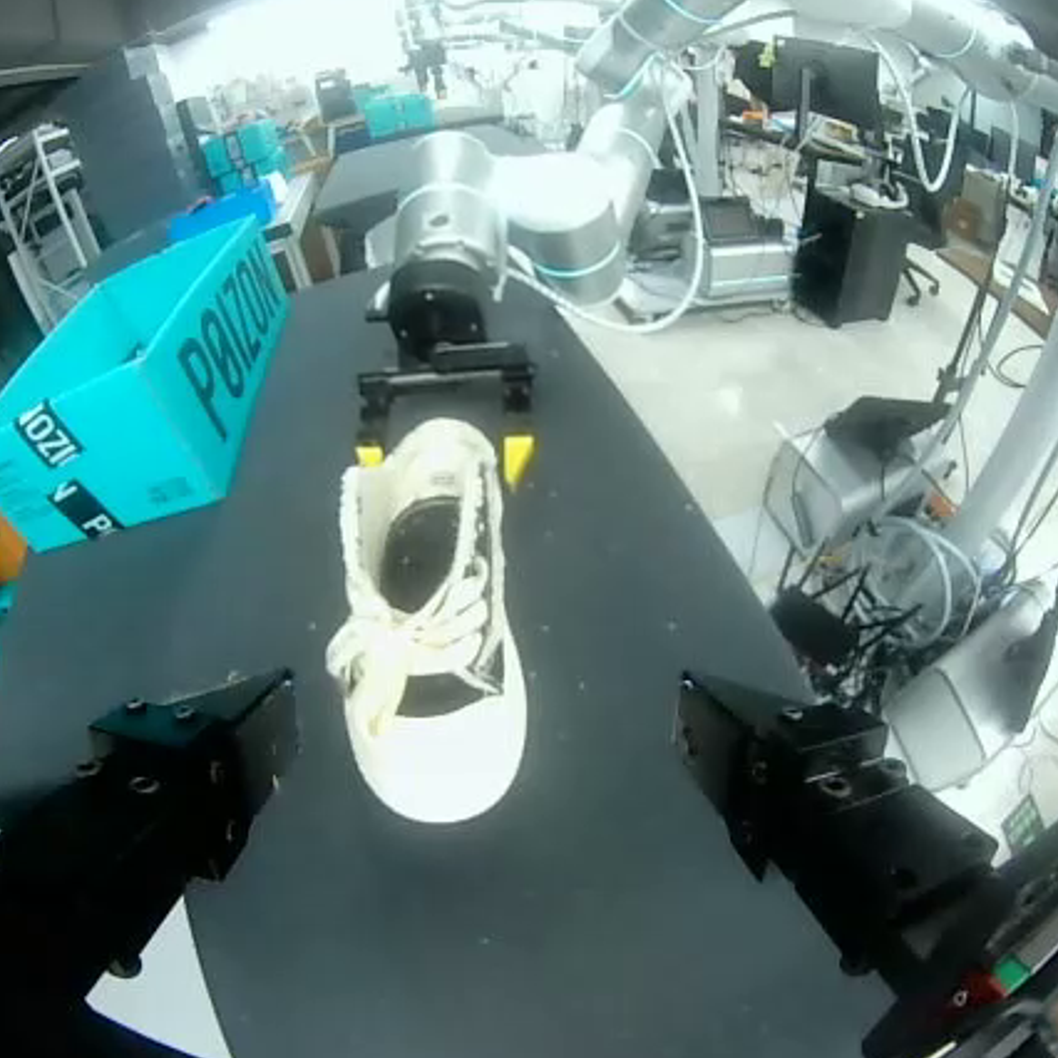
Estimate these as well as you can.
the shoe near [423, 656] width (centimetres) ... 8
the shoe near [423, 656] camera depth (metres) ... 0.23
